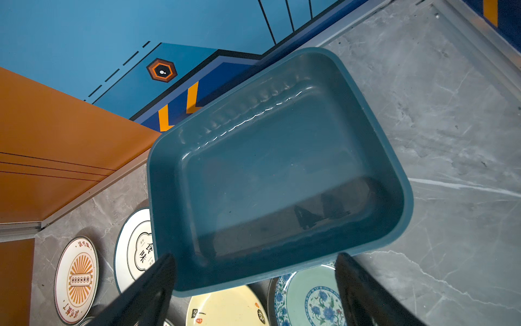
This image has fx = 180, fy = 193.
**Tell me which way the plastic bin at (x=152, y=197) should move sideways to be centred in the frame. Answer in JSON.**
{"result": "right"}

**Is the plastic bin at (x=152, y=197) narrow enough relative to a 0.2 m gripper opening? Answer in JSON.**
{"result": false}

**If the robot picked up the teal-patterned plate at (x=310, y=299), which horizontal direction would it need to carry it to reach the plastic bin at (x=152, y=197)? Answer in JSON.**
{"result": "left"}

